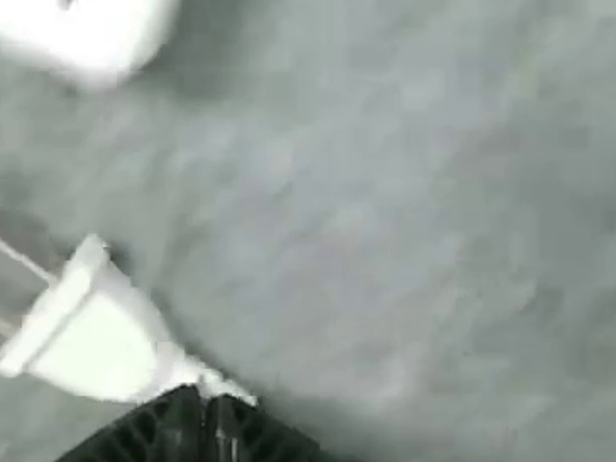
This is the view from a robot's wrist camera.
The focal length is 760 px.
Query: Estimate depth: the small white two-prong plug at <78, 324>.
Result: 11.6 centimetres.
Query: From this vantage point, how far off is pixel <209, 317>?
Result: 12.2 centimetres.
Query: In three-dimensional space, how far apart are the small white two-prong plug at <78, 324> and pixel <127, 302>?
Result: 0.8 centimetres.
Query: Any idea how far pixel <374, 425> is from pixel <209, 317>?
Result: 3.5 centimetres.
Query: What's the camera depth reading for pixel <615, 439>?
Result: 13.1 centimetres.
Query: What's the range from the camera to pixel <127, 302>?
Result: 11.8 centimetres.
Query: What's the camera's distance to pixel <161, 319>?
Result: 12.2 centimetres.
